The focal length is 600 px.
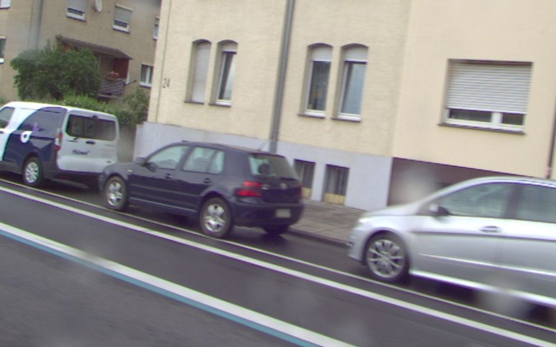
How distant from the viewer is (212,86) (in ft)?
59.4

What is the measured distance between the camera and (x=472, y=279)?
7.22 m

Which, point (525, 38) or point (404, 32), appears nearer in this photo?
point (525, 38)

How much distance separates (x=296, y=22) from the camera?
1638 centimetres

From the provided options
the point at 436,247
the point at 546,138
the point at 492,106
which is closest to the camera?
the point at 436,247

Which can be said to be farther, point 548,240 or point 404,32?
point 404,32

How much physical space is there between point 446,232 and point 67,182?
10.5m

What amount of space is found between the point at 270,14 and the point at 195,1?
3.14m

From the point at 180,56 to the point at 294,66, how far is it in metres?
4.47

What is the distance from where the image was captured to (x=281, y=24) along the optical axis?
16430 millimetres

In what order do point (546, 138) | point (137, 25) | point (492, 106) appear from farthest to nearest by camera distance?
point (137, 25) > point (492, 106) > point (546, 138)

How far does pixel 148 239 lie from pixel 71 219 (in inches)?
64.1

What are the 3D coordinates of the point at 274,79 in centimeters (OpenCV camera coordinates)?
(-9, -250, 1653)

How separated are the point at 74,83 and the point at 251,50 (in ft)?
45.3

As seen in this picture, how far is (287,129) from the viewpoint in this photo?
1650 cm

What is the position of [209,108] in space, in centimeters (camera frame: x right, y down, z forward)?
(-203, -190, 1812)

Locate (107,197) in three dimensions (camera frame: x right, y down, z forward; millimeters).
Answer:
(-3111, 414, 11249)

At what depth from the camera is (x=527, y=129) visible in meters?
12.3

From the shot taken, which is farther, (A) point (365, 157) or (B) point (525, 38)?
(A) point (365, 157)

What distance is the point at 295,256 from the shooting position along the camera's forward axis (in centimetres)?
898

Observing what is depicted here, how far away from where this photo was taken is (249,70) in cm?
1716

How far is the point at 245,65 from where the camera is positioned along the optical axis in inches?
681

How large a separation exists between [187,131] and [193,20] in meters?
3.33
